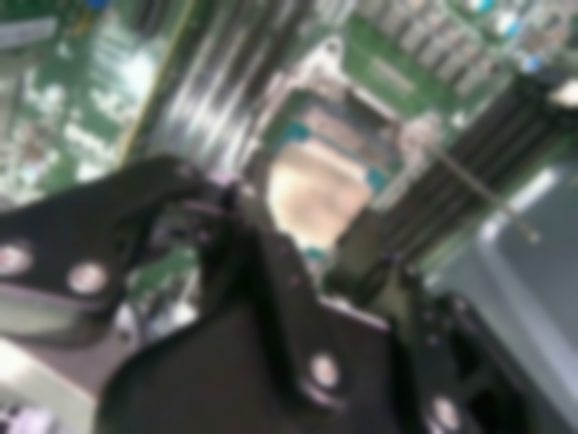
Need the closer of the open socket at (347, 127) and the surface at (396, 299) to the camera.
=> surface at (396, 299)
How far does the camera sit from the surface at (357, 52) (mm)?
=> 148
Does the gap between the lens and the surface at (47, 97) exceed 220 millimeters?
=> No
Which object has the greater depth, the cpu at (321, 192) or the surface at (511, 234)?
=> surface at (511, 234)
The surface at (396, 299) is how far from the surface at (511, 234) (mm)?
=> 110
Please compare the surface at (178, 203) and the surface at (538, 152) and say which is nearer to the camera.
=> surface at (178, 203)
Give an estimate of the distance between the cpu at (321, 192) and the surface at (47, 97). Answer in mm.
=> 130
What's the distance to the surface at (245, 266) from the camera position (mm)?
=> 89
